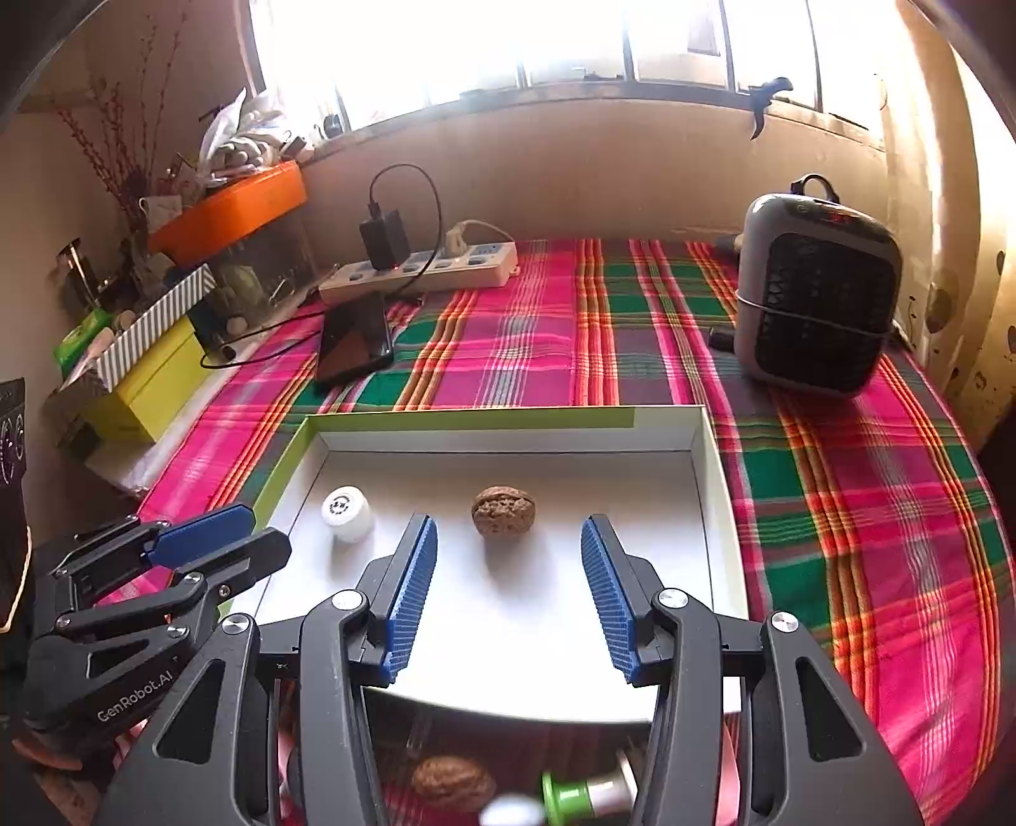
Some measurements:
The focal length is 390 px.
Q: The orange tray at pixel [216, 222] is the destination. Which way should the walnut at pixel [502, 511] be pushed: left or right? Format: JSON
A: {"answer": "left"}
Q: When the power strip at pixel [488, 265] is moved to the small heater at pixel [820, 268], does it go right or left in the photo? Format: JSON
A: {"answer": "right"}
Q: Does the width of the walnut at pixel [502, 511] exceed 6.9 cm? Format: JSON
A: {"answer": false}
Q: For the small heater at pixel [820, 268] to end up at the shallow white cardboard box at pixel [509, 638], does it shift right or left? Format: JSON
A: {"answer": "left"}
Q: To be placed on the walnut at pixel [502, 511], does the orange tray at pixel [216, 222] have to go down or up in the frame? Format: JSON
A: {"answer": "down"}
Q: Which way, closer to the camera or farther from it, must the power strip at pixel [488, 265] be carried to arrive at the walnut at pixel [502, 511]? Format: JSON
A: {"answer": "closer"}
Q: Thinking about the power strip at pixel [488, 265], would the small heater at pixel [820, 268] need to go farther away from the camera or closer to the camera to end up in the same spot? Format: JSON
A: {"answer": "farther"}
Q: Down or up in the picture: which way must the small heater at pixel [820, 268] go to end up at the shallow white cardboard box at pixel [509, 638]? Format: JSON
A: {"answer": "down"}
